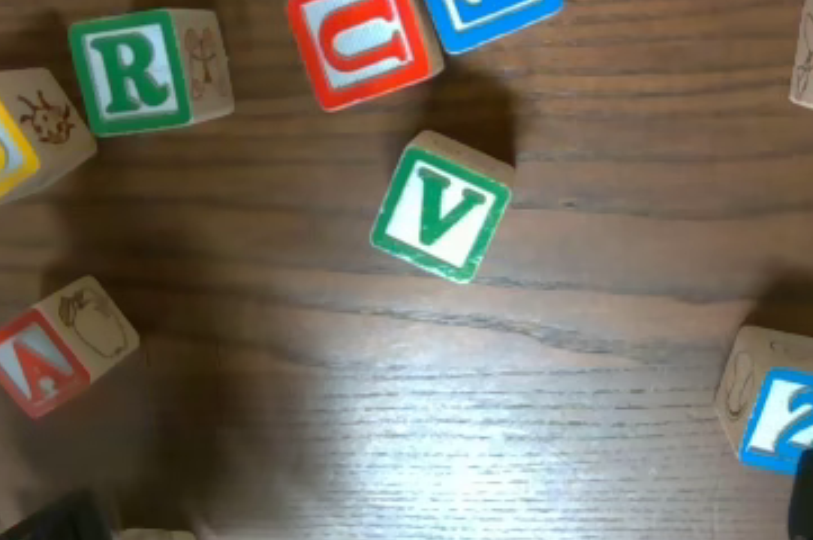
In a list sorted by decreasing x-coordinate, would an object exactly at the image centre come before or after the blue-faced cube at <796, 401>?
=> After.
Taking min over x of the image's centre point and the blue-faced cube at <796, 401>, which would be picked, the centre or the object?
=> The centre.
